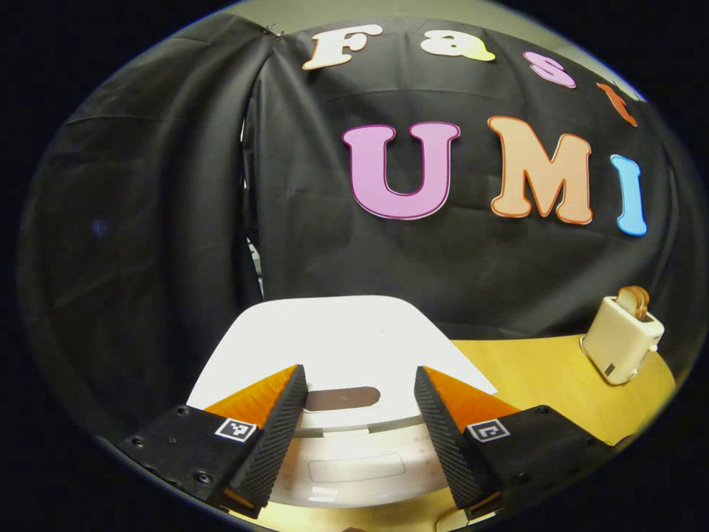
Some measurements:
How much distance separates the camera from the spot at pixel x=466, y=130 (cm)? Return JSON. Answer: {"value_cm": 43.0}
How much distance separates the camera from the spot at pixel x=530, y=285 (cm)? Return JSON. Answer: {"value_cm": 51.4}
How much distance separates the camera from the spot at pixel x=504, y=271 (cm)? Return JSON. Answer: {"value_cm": 53.3}
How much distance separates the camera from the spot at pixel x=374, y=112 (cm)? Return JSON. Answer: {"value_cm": 49.8}
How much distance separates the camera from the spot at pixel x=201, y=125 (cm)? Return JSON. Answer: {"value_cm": 40.7}
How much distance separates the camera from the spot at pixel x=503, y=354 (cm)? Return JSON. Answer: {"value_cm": 39.1}
